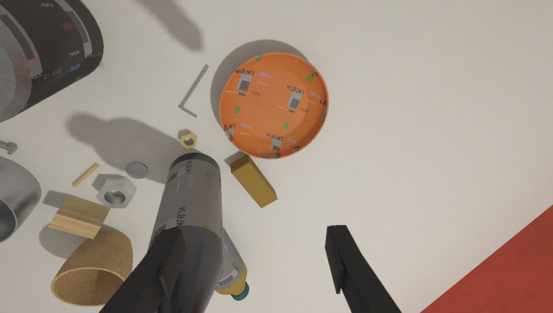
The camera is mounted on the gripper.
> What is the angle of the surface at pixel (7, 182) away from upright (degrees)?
roughly 1 degree
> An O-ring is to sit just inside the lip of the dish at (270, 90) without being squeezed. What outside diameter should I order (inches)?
roughly 4.5 inches
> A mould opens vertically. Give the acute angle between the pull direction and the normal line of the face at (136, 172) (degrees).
roughly 0 degrees
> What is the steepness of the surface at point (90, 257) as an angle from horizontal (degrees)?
roughly 87 degrees
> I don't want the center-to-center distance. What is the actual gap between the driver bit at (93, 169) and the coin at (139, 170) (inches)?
roughly 1.0 inches
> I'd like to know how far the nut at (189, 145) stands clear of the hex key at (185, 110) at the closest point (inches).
roughly 0.7 inches
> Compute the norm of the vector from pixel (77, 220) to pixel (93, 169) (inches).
roughly 2.2 inches
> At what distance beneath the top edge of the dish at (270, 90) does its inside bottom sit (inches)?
roughly 0.7 inches
